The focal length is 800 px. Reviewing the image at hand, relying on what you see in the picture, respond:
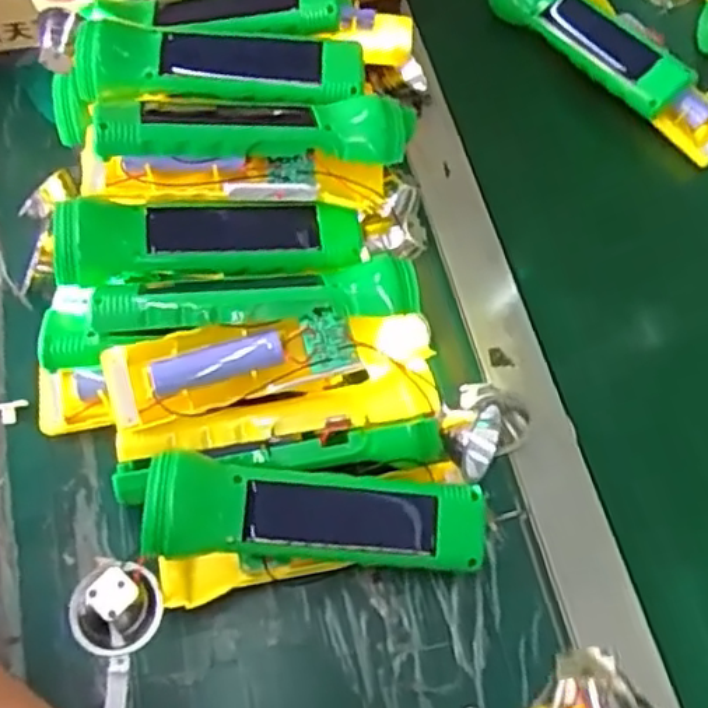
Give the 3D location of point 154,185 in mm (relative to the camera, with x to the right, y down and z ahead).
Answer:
(-108, -91, 422)

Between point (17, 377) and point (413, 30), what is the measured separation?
1.091ft

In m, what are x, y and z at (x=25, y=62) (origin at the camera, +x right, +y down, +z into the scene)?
(-0.230, -0.204, 0.538)

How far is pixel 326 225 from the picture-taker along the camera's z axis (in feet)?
1.46

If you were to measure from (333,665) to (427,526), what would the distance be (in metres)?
0.08

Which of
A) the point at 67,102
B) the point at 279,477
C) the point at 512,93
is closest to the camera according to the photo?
the point at 279,477

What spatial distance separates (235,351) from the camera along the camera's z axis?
39.3cm

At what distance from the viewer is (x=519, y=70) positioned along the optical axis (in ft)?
2.11

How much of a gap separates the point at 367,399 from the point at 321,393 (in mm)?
25

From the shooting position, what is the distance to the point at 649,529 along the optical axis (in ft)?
2.37

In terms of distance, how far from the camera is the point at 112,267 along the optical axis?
0.41 m

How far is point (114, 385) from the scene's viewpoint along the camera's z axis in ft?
1.32

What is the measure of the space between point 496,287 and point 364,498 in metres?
0.19

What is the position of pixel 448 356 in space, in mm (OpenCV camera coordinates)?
(55, 1, 477)

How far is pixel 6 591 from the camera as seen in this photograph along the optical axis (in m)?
0.40

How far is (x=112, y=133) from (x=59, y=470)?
0.599 feet

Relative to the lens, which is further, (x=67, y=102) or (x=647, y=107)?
(x=647, y=107)

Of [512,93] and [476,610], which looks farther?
[512,93]

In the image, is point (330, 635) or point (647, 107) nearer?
point (330, 635)

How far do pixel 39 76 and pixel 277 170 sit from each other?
243mm

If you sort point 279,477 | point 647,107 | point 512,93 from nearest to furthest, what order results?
point 279,477 → point 647,107 → point 512,93

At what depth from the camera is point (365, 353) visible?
410 millimetres

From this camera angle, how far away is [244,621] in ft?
1.35
